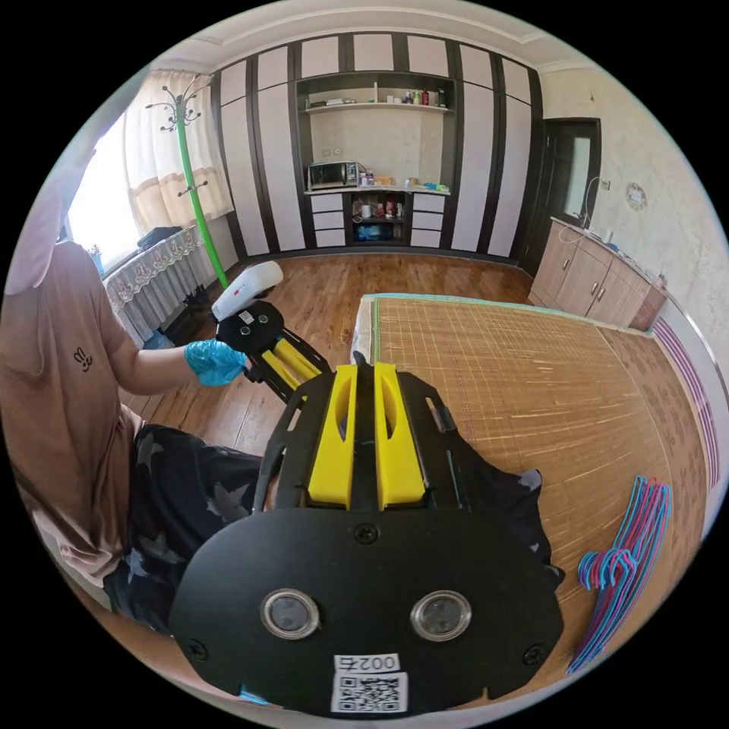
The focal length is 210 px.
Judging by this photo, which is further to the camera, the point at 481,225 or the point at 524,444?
the point at 481,225

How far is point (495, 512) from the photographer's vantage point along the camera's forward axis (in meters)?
0.266

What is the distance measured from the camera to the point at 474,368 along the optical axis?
0.495 meters

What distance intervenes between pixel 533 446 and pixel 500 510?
169 millimetres

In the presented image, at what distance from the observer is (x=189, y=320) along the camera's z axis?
5.863ft

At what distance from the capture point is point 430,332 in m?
0.584

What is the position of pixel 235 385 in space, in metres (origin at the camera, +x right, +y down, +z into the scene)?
(-0.860, 0.102, 1.218)

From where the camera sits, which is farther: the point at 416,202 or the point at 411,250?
the point at 411,250

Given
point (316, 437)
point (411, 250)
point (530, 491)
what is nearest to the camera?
point (316, 437)

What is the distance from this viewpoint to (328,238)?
8.072 ft

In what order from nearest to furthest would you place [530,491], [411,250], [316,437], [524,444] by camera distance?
[316,437], [530,491], [524,444], [411,250]

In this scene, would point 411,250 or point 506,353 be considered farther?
point 411,250

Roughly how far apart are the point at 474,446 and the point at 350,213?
2.806 m

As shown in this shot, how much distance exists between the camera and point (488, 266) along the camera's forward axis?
2404 mm

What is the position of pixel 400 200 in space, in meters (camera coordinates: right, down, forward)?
(0.424, -2.183, 2.239)

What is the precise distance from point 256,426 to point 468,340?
3.588 feet

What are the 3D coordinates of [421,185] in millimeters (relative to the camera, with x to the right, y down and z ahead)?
(695, -2362, 2088)

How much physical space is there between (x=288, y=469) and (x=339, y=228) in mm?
2949

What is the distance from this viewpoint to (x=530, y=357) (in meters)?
0.520

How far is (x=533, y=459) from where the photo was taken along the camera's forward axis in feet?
1.088

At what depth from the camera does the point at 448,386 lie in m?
0.460

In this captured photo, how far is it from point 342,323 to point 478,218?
230.1cm

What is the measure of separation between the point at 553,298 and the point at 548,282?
0.175 metres
